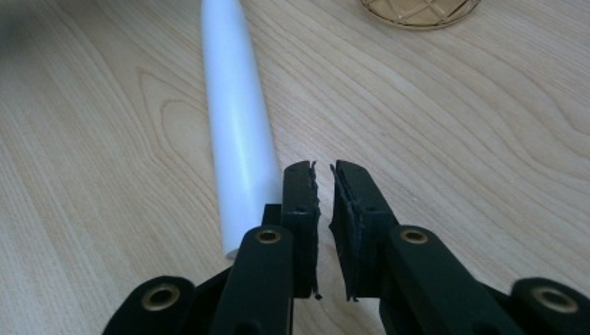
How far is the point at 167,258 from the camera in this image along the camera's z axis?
124mm

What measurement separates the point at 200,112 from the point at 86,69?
78 millimetres

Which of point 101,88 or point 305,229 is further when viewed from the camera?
point 101,88

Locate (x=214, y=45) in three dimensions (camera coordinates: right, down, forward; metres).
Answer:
(-0.037, -0.057, 0.145)

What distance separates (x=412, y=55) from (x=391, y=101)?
3.1 centimetres

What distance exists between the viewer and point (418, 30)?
16.4cm

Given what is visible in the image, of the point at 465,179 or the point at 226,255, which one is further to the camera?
the point at 465,179

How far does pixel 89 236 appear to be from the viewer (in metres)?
0.13

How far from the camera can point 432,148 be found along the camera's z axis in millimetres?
134

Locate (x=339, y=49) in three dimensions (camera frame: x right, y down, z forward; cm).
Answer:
(2.3, -6.2, 16.3)

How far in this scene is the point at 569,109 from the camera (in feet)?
0.45

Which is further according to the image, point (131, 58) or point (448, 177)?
point (131, 58)

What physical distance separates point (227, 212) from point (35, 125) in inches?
4.84

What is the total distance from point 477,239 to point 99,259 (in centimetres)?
14.9

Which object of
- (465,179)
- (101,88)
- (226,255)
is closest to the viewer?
(226,255)

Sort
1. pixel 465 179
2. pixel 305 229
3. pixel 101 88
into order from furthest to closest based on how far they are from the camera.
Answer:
pixel 101 88
pixel 465 179
pixel 305 229

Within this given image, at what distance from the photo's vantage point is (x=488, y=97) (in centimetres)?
14.3

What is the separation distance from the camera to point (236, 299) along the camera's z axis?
54 millimetres

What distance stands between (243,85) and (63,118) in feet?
0.34

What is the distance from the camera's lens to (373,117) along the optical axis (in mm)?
144

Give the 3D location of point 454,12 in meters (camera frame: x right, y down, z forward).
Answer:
(0.081, -0.079, 0.157)

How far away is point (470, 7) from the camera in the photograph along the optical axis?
0.16m

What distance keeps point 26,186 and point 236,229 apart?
0.382ft
